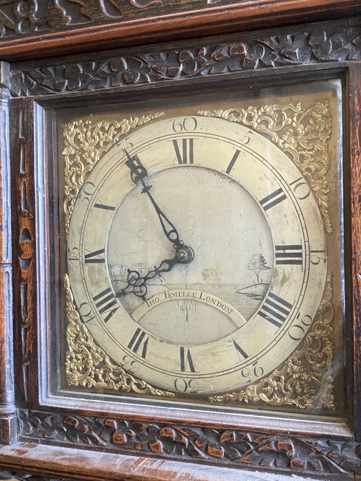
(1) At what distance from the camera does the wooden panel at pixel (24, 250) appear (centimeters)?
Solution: 67.3 cm
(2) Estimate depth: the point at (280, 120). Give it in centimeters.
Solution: 62.3 cm
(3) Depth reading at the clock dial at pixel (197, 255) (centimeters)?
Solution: 64.5 cm
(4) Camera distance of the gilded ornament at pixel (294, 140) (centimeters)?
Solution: 61.9 cm
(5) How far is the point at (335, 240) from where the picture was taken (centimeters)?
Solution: 60.6 cm
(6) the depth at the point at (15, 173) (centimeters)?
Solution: 67.6 cm
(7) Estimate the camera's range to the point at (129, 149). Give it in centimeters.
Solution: 66.4 cm
